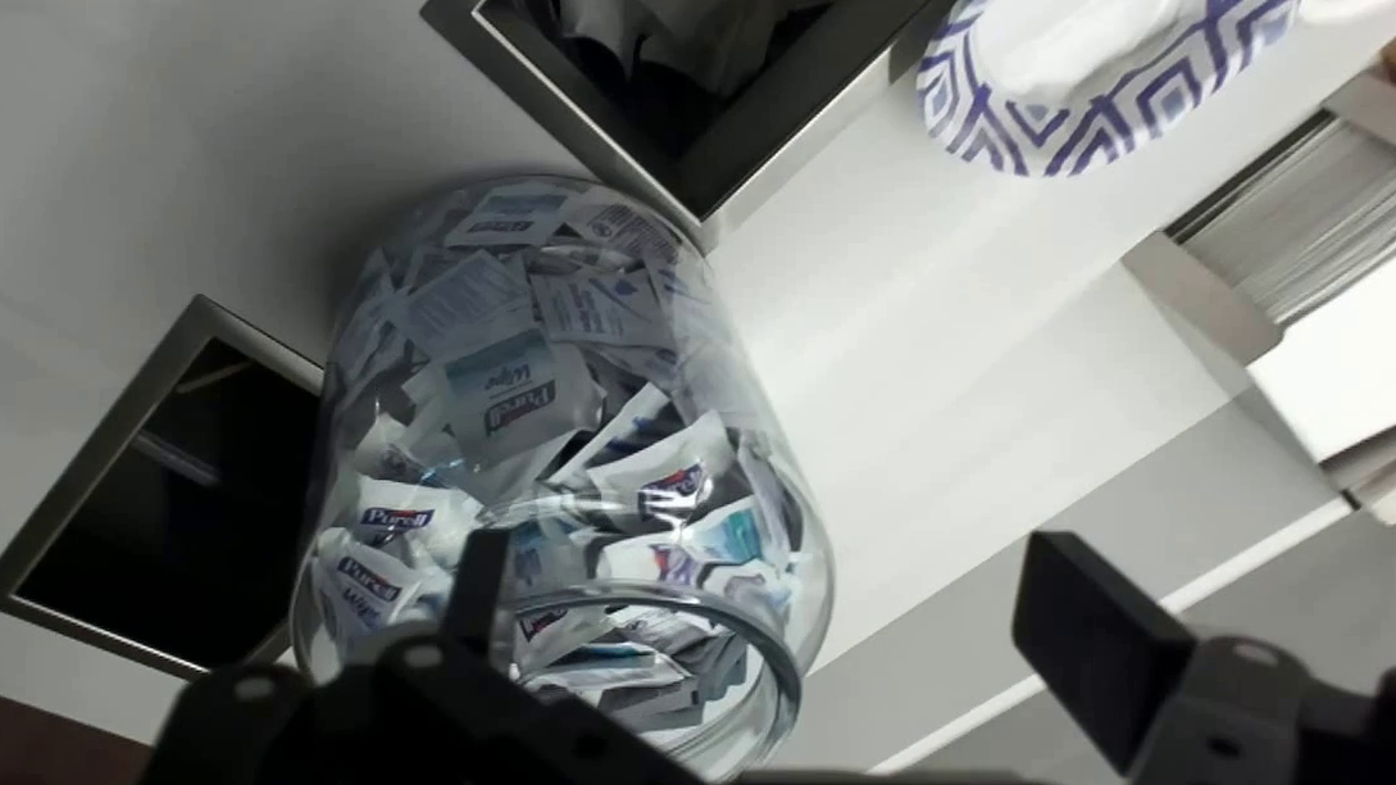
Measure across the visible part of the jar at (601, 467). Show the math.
Physical span ≈ 21.0 cm
Endpoints: (323, 398), (818, 521)
Span in pixels = √((818 - 323)² + (521 - 398)²) = 510 px
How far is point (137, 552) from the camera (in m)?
0.595
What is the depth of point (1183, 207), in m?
0.524
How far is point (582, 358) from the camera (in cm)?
34.0
